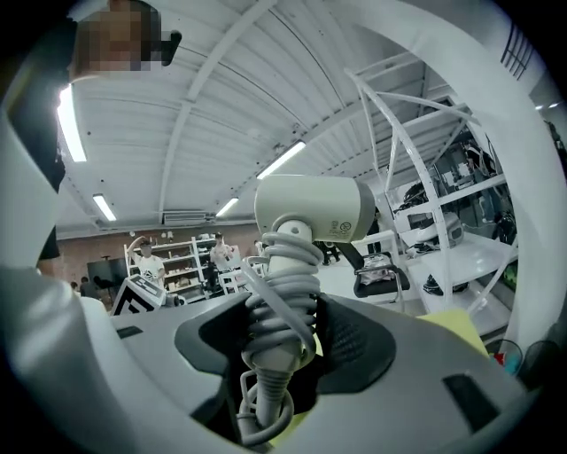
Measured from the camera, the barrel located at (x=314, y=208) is 13 cm away.
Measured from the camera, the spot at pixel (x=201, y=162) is 216 cm away.
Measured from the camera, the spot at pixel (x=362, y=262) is 132 cm away.
